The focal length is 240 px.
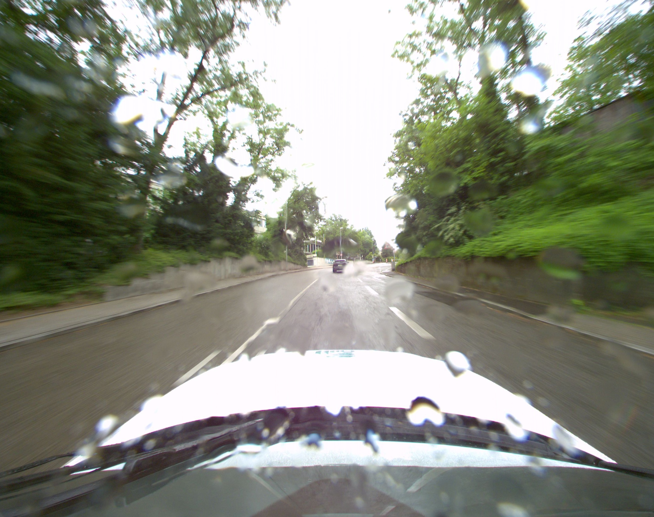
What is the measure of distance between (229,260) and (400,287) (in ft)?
43.4

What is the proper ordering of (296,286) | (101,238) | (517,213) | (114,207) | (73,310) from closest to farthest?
(73,310), (101,238), (114,207), (517,213), (296,286)

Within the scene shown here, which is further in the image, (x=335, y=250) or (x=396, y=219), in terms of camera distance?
(x=335, y=250)

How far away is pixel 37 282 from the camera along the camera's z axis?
291 inches

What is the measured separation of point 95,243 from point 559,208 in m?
17.1

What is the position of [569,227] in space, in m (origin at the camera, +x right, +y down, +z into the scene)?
(6.95, -0.84, 7.14)

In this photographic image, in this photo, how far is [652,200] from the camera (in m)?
6.47

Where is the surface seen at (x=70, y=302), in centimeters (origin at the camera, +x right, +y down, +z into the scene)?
(-831, 143, 779)

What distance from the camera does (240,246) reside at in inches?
830

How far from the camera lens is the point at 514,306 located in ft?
23.9

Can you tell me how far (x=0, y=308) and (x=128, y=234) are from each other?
16.0 ft

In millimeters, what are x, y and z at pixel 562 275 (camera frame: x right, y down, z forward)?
(6327, 507, 6695)

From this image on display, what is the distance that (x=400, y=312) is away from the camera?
22.8 feet

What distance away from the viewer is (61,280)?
794 cm

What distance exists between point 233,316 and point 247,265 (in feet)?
55.4

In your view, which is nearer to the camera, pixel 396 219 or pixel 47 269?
pixel 47 269

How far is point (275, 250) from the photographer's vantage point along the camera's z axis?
31.5 m

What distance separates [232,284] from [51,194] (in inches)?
326

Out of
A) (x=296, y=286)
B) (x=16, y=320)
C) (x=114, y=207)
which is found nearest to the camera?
(x=16, y=320)

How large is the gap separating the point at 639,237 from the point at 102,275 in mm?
16552

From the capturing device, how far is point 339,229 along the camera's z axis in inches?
2864

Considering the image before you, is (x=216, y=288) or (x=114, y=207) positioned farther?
(x=216, y=288)

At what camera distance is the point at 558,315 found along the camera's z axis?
19.7 feet
